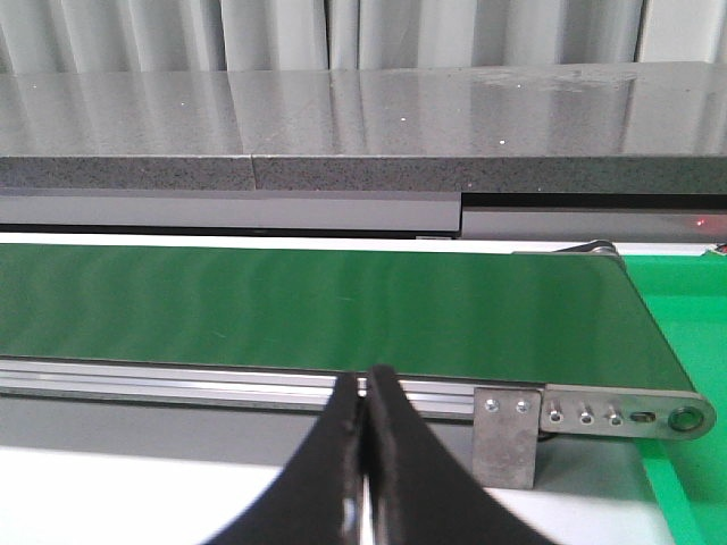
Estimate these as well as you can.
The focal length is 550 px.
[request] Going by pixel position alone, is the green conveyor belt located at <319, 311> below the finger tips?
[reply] No
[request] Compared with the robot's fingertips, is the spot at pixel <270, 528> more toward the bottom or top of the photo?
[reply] Bottom
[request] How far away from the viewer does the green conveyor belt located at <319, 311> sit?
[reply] 361 millimetres
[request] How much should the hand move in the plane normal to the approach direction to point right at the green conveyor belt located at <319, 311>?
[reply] Left 29 millimetres; down 87 millimetres
